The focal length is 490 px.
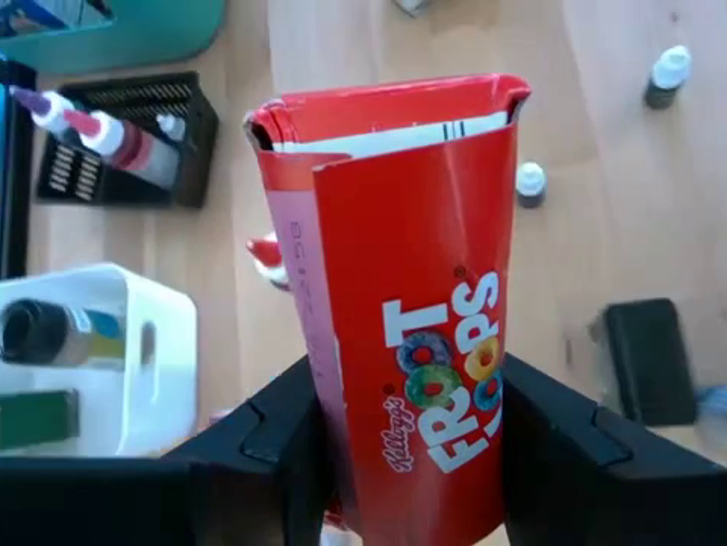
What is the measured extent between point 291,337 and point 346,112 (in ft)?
1.06

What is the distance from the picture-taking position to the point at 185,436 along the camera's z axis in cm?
38.6

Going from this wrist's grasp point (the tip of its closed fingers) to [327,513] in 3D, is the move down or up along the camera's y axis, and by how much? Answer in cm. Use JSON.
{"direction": "down", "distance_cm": 2.2}

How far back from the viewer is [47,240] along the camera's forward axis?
48.1cm

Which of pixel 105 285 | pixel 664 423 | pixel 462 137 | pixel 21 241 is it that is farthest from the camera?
pixel 21 241

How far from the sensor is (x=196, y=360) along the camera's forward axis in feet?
1.30

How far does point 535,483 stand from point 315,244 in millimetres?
49

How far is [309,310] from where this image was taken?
6.9 centimetres

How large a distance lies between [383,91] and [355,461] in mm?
53

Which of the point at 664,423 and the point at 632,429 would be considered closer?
the point at 632,429

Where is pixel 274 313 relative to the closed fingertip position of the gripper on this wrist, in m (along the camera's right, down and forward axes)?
(-0.078, 0.011, 0.274)

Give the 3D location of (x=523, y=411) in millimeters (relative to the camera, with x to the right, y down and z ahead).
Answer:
(25, 22, 77)

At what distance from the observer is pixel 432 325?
0.217ft

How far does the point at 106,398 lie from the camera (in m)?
0.41

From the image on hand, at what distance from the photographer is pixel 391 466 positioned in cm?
7.2

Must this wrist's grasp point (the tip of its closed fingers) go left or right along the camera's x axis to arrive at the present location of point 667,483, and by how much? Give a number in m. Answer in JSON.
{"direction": "right", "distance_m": 0.020}

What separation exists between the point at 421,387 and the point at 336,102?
0.04 m

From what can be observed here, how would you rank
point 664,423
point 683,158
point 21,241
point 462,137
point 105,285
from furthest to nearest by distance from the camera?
point 21,241
point 105,285
point 683,158
point 664,423
point 462,137

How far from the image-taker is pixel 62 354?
13.05 inches

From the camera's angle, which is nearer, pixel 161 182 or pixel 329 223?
pixel 329 223

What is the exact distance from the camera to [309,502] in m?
0.07

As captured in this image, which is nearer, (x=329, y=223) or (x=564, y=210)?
(x=329, y=223)

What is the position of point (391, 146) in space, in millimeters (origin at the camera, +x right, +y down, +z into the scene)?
(3, -16, 60)

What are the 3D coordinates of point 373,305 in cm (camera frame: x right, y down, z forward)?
(0.1, 0.4, 6.5)

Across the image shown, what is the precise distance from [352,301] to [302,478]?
25 mm

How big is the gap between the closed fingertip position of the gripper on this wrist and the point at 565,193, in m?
0.26

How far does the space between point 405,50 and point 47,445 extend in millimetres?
430
